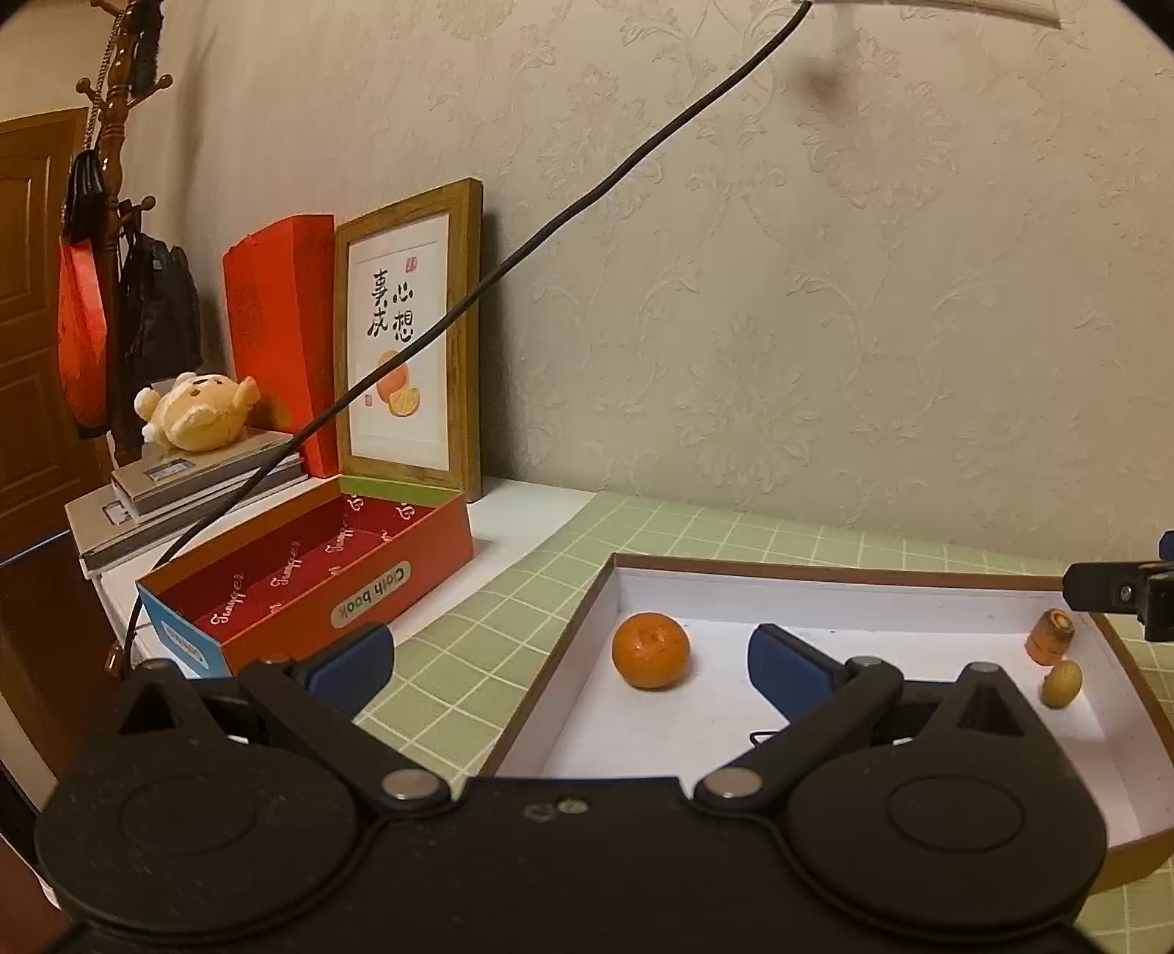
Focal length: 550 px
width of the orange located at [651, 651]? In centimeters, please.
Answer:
Looks like 4.5 cm.
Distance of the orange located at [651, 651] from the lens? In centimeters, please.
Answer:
28.6 cm or so.
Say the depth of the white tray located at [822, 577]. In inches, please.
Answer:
Estimated at 12.5 in.
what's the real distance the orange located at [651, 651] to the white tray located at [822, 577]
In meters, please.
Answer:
Around 0.123 m.
